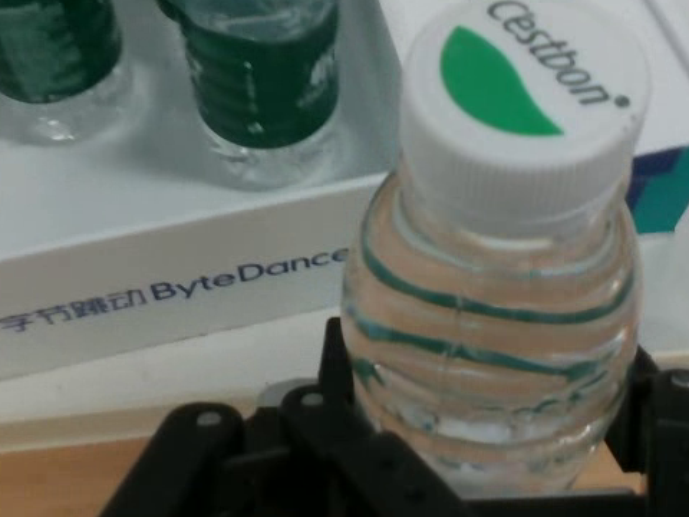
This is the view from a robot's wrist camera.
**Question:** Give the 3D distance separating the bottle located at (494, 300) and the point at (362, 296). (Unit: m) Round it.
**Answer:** 0.03 metres

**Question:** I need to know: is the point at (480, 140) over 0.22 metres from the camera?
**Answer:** no

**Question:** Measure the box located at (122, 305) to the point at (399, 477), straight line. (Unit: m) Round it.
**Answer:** 0.22 metres

